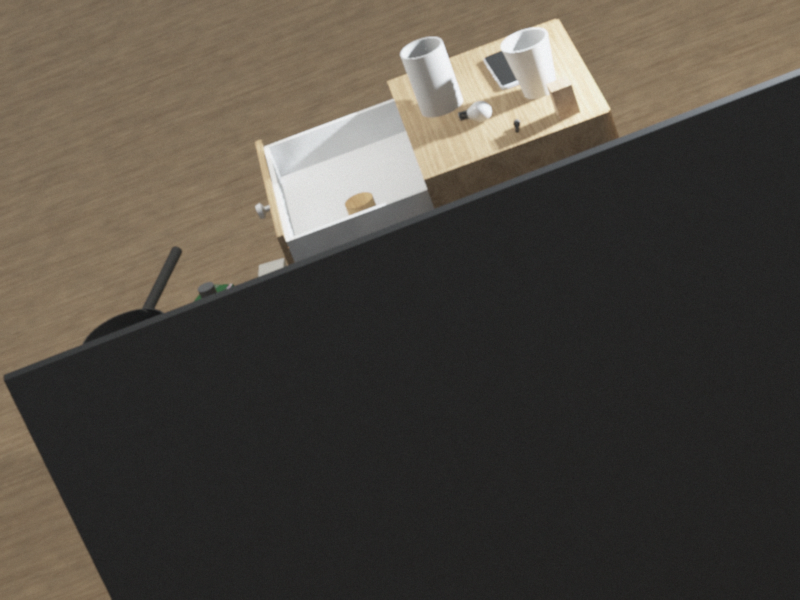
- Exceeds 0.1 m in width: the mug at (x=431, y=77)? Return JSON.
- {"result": false}
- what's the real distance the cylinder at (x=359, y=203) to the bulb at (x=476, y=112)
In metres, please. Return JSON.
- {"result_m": 0.25}
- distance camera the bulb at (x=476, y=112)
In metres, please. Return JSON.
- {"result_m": 3.95}
